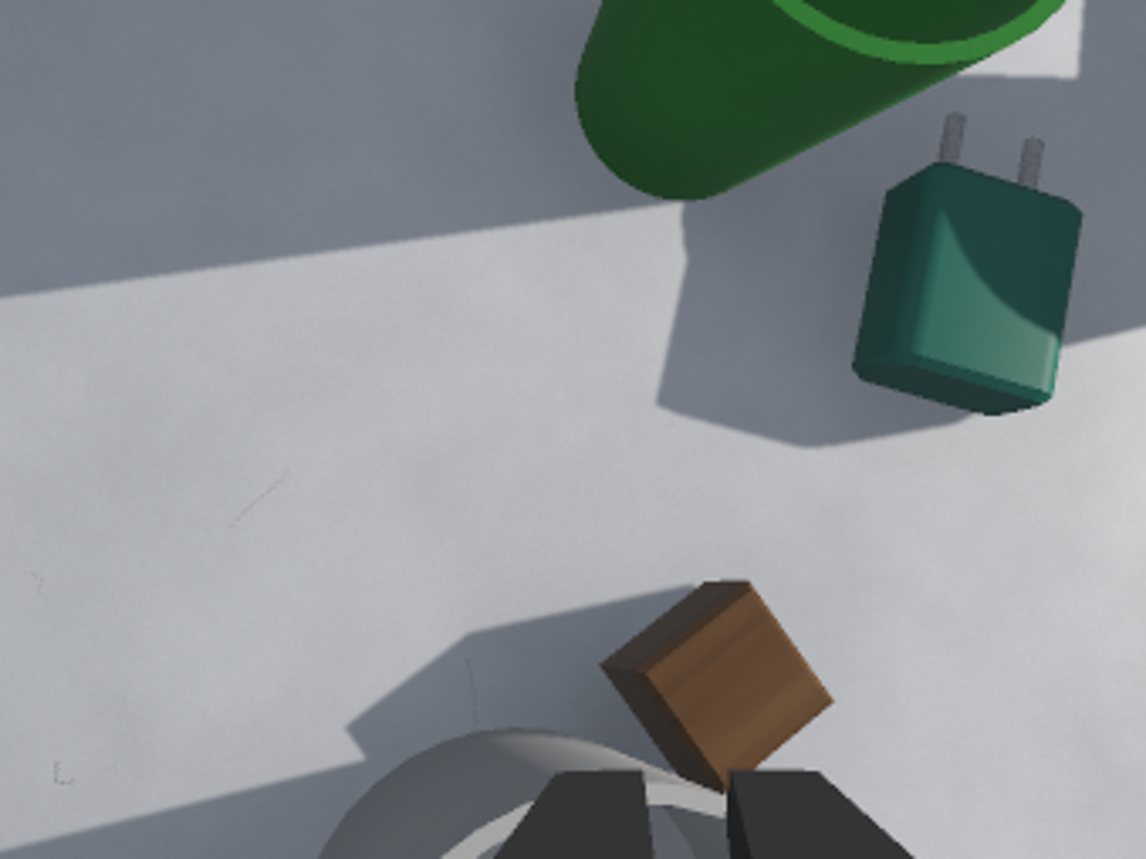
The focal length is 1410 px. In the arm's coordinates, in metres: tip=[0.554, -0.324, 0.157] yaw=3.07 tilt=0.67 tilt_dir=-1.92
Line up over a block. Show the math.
Block: at (718, 684)
Spot straight below the gripper: (401, 667)
Offset right in the picture: about 0.055 m
Offset up in the picture: about -0.003 m
Picture right, in the arm's axes = (cos(yaw), sin(yaw)) = (cos(3.07), sin(3.07)) = (-0.997, 0.072)
Picture up, in the arm's axes = (-sin(yaw), cos(yaw)) = (-0.072, -0.997)
Move = offset right * picture right + offset up * picture up = 0.055 * (-0.997, 0.072) + (-0.003) * (-0.072, -0.997) = (-0.055, 0.007) m
New position = tip + move = (0.554, -0.324) + (-0.055, 0.007) = (0.499, -0.317) m
Length of the move = sqrt((-0.055)^2 + 0.007^2) = 0.055 m
Lined up before moving (within 0.02 m)? 0.055 >= 0.02, so no
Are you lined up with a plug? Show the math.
Plug: at (968, 285)
Spot straight below the gripper: (401, 667)
Offset right in the picture: about 0.111 m
Offset up in the picture: about 0.076 m
Picture right, in the arm's axes = (cos(yaw), sin(yaw)) = (cos(3.07), sin(3.07)) = (-0.997, 0.072)
Picture up, in the arm's axes = (-sin(yaw), cos(yaw)) = (-0.072, -0.997)
Move = offset right * picture right + offset up * picture up = 0.111 * (-0.997, 0.072) + 0.076 * (-0.072, -0.997) = (-0.116, -0.068) m
New position = tip + move = (0.554, -0.324) + (-0.116, -0.068) = (0.438, -0.392) m
Length of the move = sqrt((-0.116)^2 + (-0.068)^2) = 0.134 m
Lined up (within 0.02 m)? 0.134 >= 0.02, so no
